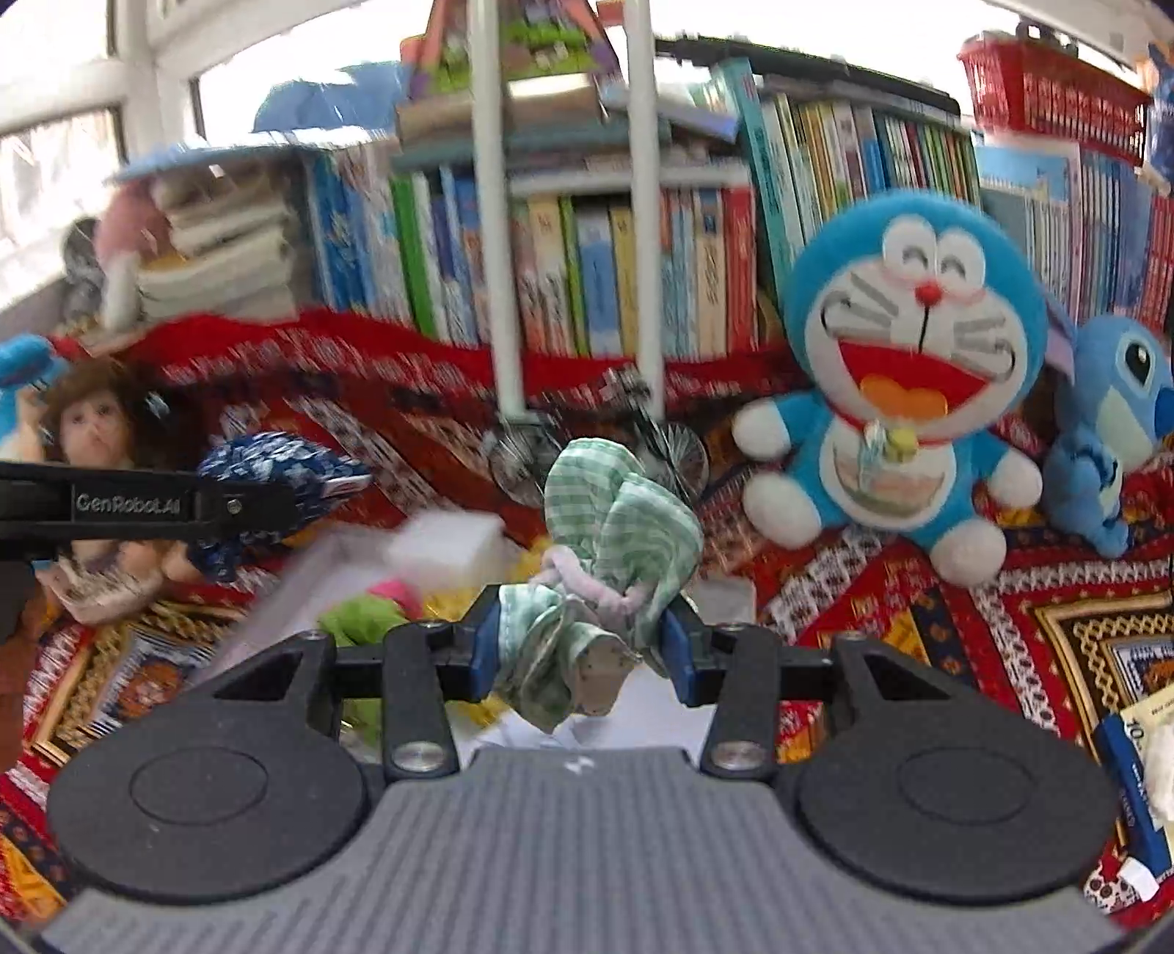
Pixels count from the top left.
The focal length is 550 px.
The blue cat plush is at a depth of 0.26 m.
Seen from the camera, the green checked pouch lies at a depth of 0.13 m.
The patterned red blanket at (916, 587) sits 0.31 m from the camera.
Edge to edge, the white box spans 0.07 m.
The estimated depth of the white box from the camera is 0.30 m.
